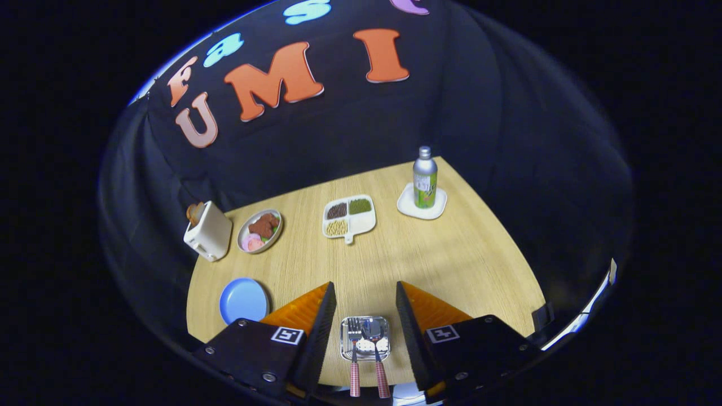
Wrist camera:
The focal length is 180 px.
Query: Work out how far the surface at column 320, row 146 is from the camera's viewpoint. (Unit: mm) Digits only.
Result: 660
Query: How far back from the lens is the surface at column 472, row 219? (Unit: mm) Digits only.
Result: 435
Query: How much farther than the surface at column 298, row 324 is the surface at column 362, row 76 from the camera? (Unit: mm) Digits only.
Result: 380
Query: Given the surface at column 489, row 216 and the surface at column 366, row 175, return the one closer to the camera.
Result: surface at column 489, row 216
Query: Give me the depth of the surface at column 437, row 185. (Unit: mm) Digits only.
Result: 573
